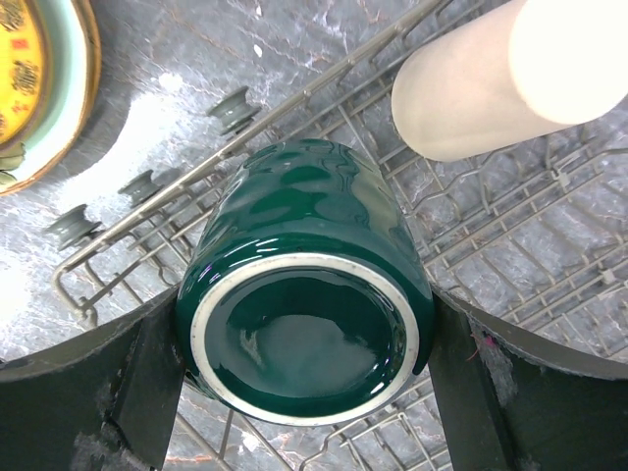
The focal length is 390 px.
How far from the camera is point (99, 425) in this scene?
7.9 cm

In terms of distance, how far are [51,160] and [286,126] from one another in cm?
16.9

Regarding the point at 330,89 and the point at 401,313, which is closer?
the point at 401,313

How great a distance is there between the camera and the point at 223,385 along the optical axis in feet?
0.39

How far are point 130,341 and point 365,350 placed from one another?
6.7 cm

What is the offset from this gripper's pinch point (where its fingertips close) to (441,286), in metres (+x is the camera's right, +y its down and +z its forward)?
(0.117, 0.024, 0.193)

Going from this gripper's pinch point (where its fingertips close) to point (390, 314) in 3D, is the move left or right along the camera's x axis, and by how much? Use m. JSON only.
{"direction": "right", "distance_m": 0.025}

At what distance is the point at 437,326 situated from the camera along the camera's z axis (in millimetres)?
123

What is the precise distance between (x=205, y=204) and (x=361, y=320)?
9.00 inches

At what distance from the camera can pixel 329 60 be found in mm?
290

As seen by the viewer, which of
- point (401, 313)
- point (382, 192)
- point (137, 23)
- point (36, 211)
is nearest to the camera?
point (401, 313)

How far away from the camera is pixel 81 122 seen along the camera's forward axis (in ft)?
0.86

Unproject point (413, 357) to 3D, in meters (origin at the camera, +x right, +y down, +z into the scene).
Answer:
(0.031, 0.037, 0.118)

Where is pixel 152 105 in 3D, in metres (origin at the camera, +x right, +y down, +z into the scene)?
(-0.123, -0.100, 0.292)

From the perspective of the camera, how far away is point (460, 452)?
0.347 ft

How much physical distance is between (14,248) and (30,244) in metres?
0.01

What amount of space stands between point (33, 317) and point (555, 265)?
46.6 cm

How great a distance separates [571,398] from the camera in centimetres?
6.0

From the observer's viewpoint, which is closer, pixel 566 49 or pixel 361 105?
pixel 566 49

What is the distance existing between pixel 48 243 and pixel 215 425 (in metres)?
0.23

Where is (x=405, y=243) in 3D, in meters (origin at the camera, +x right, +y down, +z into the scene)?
(0.030, 0.002, 0.122)

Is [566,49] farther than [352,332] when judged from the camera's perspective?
Yes

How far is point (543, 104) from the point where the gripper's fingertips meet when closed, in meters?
0.13

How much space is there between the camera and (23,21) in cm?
24.7

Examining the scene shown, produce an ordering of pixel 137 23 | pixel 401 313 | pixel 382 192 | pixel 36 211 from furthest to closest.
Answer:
pixel 36 211
pixel 137 23
pixel 382 192
pixel 401 313

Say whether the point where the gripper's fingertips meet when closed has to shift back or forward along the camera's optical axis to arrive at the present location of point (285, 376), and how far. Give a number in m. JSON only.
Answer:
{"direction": "back", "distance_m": 0.027}

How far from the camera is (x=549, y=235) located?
334 millimetres
